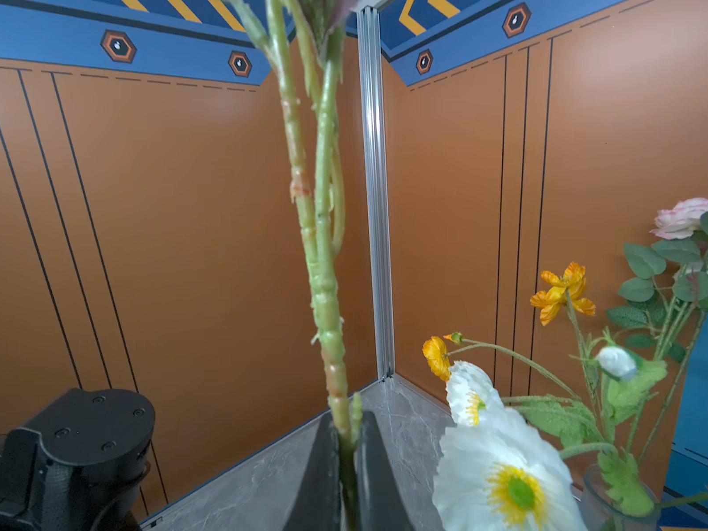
1. Can you tell how far the surface at <188, 247> is from the camera?
around 0.586 metres
2. Is the surface at <262, 430> at a shallower depth than the surface at <211, 252>?
no
3. Which lies at a shorter distance from the camera: the surface at <290, 265> or the surface at <47, 284>?
the surface at <47, 284>
4. How far is the surface at <265, 254> from me, looking through this camera?
around 0.684 metres
5. What's the as-the-crow-flies distance from the surface at <155, 356> to the surface at <265, 254>?
around 0.285 metres
6. What's the camera's distance to the surface at <155, 356>?
around 0.584 metres
